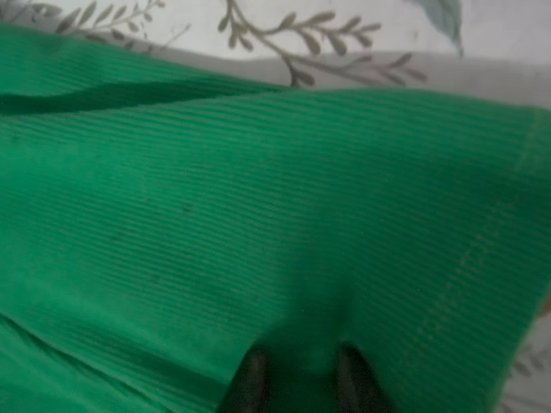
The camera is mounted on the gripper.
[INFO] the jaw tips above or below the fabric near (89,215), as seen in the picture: below
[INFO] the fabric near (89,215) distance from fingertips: 8 centimeters
